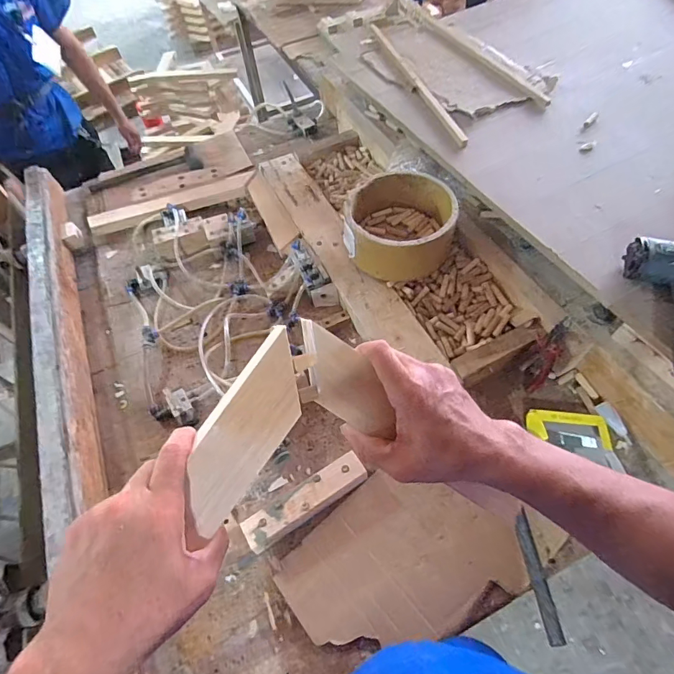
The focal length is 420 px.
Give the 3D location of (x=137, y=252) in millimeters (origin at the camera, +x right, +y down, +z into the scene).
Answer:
(-497, -211, 1037)

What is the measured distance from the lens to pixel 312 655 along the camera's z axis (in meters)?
0.58

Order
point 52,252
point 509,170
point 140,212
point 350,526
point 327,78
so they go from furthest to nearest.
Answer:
1. point 327,78
2. point 140,212
3. point 52,252
4. point 509,170
5. point 350,526

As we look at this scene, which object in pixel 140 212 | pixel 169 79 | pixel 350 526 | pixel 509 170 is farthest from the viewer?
pixel 169 79

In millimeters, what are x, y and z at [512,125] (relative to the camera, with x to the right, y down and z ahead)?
(367, -443, 875)

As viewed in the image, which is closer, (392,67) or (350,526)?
(350,526)

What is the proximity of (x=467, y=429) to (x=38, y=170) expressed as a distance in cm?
130.8

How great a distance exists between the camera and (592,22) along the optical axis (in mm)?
1141

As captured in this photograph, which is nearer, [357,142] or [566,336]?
[566,336]

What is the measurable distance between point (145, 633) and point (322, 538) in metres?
0.44

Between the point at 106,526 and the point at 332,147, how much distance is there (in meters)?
1.08

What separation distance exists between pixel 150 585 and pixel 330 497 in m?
0.41

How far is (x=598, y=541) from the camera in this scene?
1.127 ft

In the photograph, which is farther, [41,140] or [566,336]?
[41,140]

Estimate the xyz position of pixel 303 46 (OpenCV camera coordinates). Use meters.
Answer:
(-0.125, -1.091, 1.566)

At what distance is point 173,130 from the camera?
7.936ft

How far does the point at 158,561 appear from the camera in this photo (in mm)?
269

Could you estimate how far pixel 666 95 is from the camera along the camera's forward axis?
924 millimetres

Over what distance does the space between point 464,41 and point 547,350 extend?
871 millimetres

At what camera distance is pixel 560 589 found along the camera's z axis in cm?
125.2

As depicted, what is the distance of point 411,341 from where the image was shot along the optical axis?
777 millimetres

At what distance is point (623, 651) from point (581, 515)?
4.020 feet

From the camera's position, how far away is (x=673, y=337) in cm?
60.2
